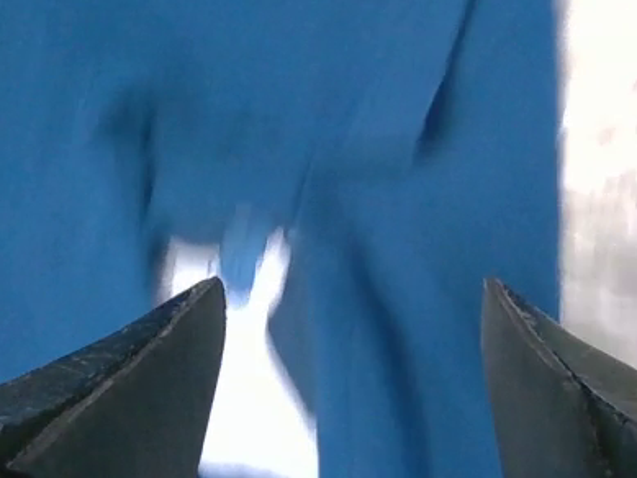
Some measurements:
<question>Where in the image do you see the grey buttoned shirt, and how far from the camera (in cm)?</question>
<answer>Not in the image.</answer>
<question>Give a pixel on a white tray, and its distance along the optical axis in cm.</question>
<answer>Not in the image.</answer>
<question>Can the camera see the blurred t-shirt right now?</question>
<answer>Yes.</answer>
